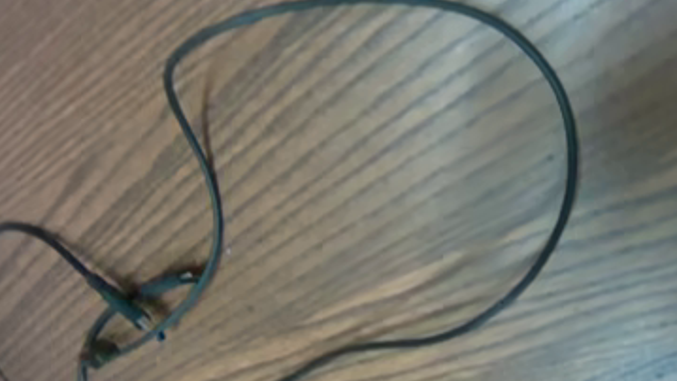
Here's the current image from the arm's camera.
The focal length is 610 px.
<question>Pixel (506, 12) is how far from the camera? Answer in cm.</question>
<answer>about 21.6 centimeters</answer>
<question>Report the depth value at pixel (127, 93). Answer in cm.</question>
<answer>about 30.2 centimeters</answer>
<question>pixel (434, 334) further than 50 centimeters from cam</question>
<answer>no</answer>
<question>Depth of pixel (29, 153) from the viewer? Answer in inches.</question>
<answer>about 13.4 inches</answer>
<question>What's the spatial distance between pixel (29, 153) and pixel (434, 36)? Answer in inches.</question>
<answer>about 8.8 inches</answer>
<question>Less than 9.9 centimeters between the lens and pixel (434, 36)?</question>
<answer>no</answer>
